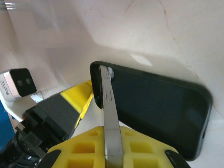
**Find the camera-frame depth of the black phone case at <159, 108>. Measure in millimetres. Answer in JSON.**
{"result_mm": 134}

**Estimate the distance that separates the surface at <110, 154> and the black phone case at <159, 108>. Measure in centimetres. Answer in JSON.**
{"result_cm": 8.5}

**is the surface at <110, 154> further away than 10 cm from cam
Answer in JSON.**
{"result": false}

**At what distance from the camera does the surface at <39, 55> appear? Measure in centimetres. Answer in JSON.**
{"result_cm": 43.6}

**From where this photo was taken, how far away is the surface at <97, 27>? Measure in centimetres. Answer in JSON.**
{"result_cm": 18.5}

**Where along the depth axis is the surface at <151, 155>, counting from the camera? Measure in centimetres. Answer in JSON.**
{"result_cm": 6.1}

